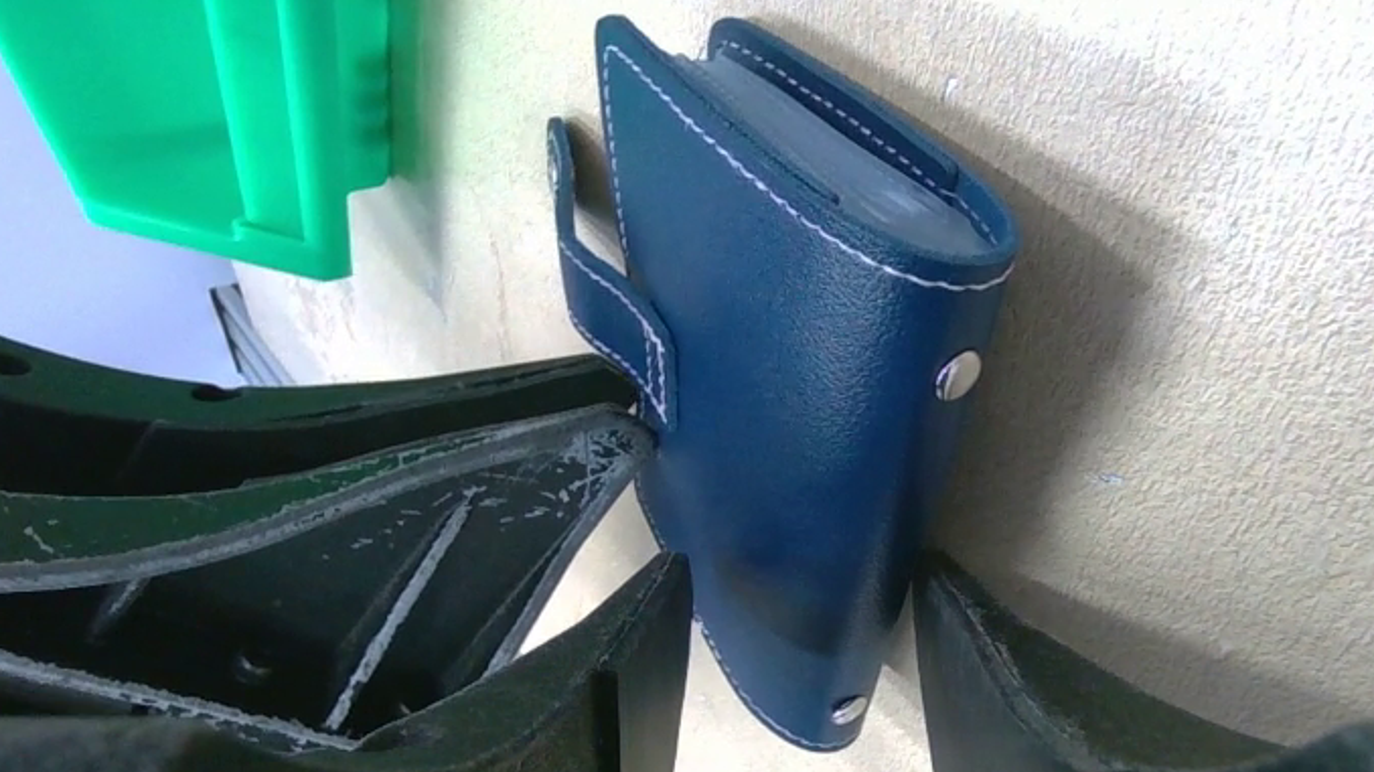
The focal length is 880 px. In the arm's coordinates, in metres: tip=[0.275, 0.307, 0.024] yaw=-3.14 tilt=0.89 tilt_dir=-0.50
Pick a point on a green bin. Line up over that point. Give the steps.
Green bin: at (262, 57)
Spot straight below the gripper: (803, 566)
Offset right in the image ≈ -0.164 m
Offset up in the image ≈ 0.072 m
Image right, in the arm's axes = (cos(yaw), sin(yaw)) = (cos(-3.14), sin(-3.14)) = (-1.000, -0.002)
Image up, in the arm's axes = (-sin(yaw), cos(yaw)) = (0.002, -1.000)
Move = offset right * image right + offset up * image up = -0.164 * (-1.000, -0.002) + 0.072 * (0.002, -1.000) = (0.164, -0.072) m
New position = tip + move = (0.275, 0.307) + (0.164, -0.072) = (0.439, 0.235) m
Length of the move = sqrt(0.164^2 + (-0.072)^2) = 0.179 m
Lined up before moving (within 0.02 m)? 0.179 >= 0.02, so no
